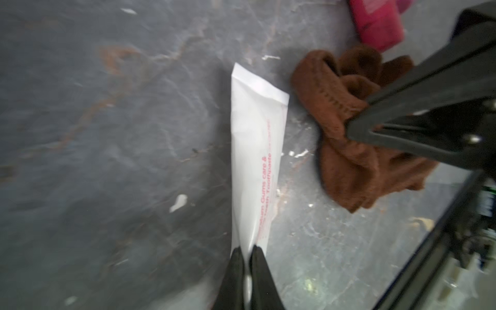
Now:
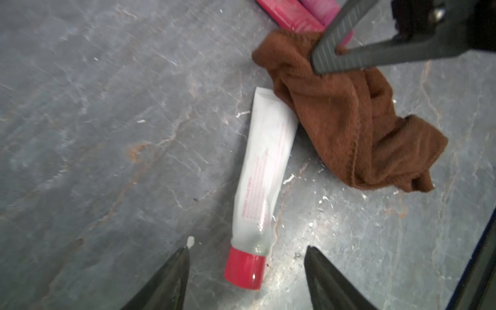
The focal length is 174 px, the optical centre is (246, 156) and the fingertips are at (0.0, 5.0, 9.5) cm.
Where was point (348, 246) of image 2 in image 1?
[336, 231]
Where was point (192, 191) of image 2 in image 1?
[192, 138]
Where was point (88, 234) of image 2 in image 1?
[25, 162]
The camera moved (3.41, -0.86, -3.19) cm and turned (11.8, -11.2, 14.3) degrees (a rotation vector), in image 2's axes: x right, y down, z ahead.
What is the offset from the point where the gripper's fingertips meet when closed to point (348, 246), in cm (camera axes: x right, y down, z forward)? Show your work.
In image 1: (336, 231)
Lens distortion: small
Corrected for the turn = (336, 231) rotated by (-11.8, 11.2, -14.3) degrees = (426, 257)
Shift in x = 426 - 348 = 78 px
Pixels from centre = 426 - 246 = 180 px
Depth = (focal length × move right - pixels from centre × move ahead) / shift = (174 × 3.41 - 180 × (-3.19)) / 78 = (593.34 - (-574.2)) / 78 = 1167.54 / 78 = 15.0 cm
Right of the camera ≈ 8.9 cm
Down from the camera ≈ 7.3 cm
Offset = (right, down, depth) - fingertips = (8.9, 7.3, 15.0) - (0.0, 5.0, 9.5) = (8.9, 2.3, 5.5) cm
Would closing now pinch that exact spot? no
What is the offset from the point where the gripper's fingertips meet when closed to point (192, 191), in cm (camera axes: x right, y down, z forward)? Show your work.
In image 1: (192, 138)
Lens distortion: small
Corrected for the turn = (192, 138) rotated by (-11.8, 11.2, -14.3) degrees = (229, 183)
Shift in x = 229 - 192 = 37 px
Pixels from centre = 229 - 246 = -17 px
Depth = (focal length × move right - pixels from centre × move ahead) / shift = (174 × 3.41 - (-17) × (-3.19)) / 37 = (593.34 - 54.23) / 37 = 539.11 / 37 = 14.6 cm
Right of the camera ≈ -4.6 cm
Down from the camera ≈ 2.7 cm
Offset = (right, down, depth) - fingertips = (-4.6, 2.7, 14.6) - (0.0, 5.0, 9.5) = (-4.6, -2.3, 5.1) cm
Would closing now pinch that exact spot? no
